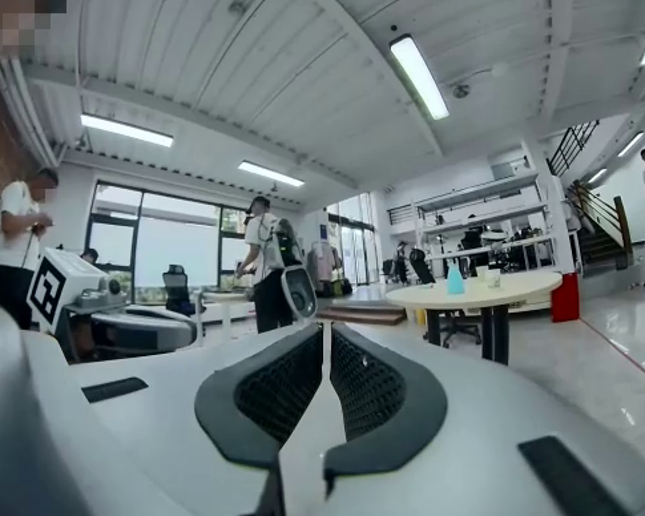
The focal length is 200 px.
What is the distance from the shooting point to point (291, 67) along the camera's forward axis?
4.728 ft

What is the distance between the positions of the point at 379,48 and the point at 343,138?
1.53 metres

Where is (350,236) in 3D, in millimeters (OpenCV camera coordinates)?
(896, -691, 6337)

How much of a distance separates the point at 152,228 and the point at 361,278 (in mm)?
5933

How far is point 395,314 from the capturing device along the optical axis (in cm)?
337.4

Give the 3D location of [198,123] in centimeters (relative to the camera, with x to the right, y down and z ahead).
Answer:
(-154.2, -160.1, 188.5)

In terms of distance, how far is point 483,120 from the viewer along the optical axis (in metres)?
2.12

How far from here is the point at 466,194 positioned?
250.8 cm

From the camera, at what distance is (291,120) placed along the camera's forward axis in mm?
2257

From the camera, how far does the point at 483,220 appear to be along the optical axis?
238.3cm

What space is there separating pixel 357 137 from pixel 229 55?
6.804ft

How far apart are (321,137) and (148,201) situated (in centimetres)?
373.0

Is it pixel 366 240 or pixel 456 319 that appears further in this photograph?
pixel 366 240

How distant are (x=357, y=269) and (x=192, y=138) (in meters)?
5.62

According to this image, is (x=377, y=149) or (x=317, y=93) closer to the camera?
(x=317, y=93)

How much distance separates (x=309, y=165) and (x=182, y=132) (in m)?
2.11

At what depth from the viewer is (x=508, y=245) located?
6.643 ft

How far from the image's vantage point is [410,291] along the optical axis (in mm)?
1227

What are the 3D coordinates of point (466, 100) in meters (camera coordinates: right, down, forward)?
(1.912, -1.998, 1.784)

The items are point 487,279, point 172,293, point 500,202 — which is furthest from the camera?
point 500,202

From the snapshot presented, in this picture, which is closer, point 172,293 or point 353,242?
point 172,293

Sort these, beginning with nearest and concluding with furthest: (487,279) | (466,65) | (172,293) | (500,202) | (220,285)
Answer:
(487,279), (466,65), (172,293), (220,285), (500,202)

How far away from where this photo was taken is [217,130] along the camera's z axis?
2.08 metres
